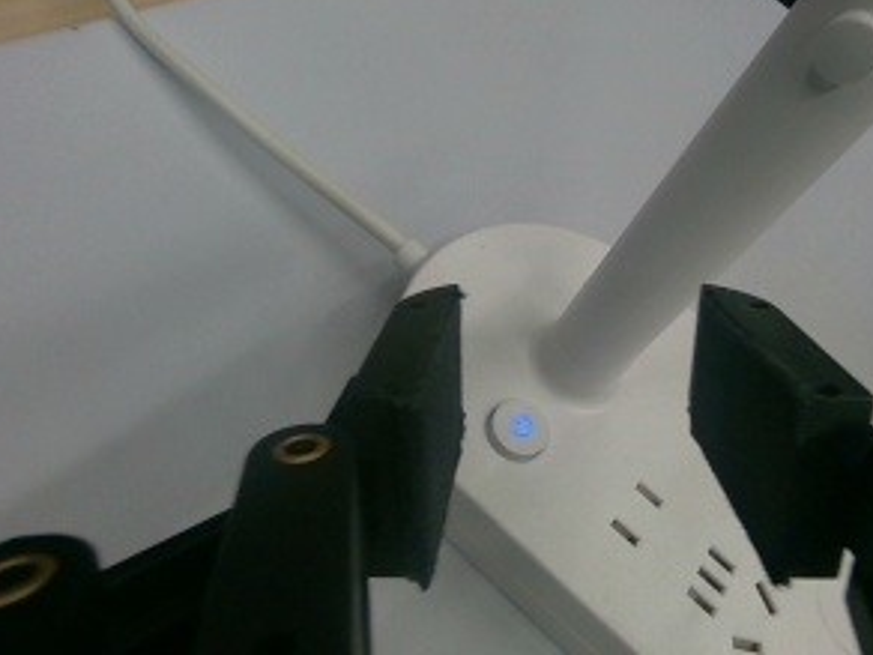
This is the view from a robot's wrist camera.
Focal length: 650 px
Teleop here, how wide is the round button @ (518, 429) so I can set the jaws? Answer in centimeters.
1.5 centimeters.
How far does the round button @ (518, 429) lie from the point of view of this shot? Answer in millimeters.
160 millimeters.
